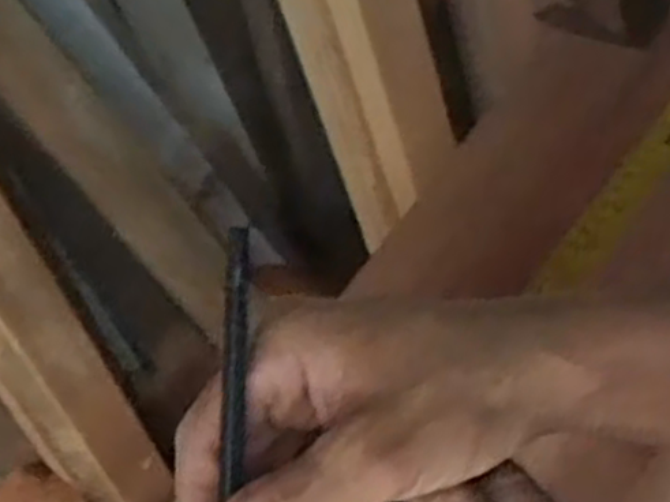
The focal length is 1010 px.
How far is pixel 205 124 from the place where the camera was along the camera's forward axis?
1.463 m

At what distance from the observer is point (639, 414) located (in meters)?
0.361

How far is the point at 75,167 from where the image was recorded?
47.50 inches

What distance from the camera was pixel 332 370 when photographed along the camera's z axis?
335mm

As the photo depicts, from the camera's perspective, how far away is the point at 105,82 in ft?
3.862

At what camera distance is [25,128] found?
3.786 ft

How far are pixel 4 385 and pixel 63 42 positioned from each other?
0.400m

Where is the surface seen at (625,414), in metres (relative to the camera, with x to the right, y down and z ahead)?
(0.101, 0.057, 0.361)

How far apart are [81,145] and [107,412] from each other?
339 mm

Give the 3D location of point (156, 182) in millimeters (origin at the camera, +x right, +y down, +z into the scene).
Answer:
(-223, -86, 1247)

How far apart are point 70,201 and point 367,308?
0.980 metres

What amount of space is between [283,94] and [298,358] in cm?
121.5

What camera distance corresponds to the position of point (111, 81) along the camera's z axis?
3.896ft

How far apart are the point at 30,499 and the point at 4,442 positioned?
103 mm

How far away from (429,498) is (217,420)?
74 mm

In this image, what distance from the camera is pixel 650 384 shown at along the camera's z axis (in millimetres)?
353

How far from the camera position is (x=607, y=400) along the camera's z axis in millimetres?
352

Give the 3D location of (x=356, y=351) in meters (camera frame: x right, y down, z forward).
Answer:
(0.007, 0.033, 0.334)
